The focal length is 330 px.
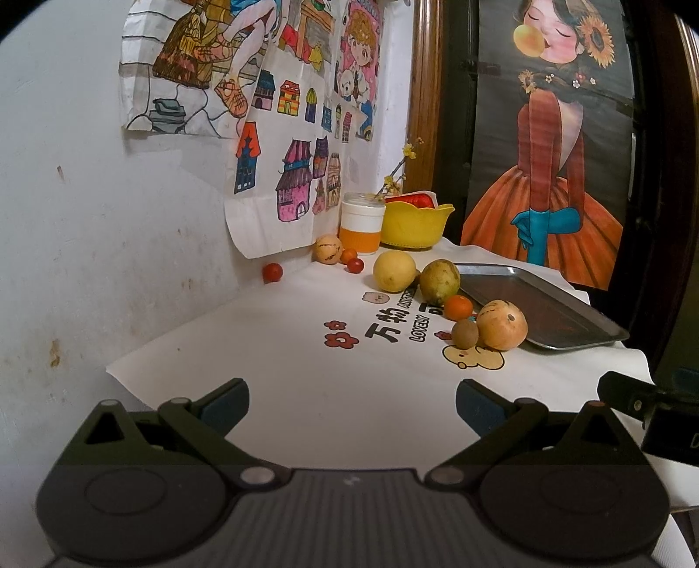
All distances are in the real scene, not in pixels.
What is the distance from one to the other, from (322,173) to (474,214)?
682 millimetres

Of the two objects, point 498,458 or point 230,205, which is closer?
point 498,458

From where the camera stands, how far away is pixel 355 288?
0.435 m

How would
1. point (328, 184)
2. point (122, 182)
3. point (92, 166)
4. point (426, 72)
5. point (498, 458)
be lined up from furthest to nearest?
point (426, 72), point (328, 184), point (122, 182), point (92, 166), point (498, 458)

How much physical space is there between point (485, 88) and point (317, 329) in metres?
1.000

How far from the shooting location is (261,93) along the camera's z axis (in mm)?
300

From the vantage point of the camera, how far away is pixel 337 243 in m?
0.510

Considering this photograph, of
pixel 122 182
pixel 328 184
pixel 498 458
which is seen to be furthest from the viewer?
pixel 328 184

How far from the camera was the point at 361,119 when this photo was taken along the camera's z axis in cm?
60.2

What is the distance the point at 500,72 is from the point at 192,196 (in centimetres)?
105.5

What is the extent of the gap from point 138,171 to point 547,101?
1.143 m

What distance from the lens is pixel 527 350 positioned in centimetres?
30.2

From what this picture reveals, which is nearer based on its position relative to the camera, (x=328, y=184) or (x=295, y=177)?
(x=295, y=177)

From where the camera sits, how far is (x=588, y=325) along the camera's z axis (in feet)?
1.223

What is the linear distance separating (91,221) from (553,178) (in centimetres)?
115.1

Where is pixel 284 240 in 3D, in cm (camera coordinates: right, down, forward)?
(-9.0, -8.5, 41.8)

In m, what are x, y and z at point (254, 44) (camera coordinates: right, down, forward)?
(-0.106, -0.283, 0.256)

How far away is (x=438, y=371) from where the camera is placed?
26.1cm

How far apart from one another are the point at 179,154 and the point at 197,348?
17.0 cm

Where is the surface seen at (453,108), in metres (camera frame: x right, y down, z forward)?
(0.327, -0.633, 0.875)

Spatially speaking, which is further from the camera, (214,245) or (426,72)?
(426,72)

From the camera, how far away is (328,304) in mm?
371

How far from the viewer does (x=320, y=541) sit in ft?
0.132
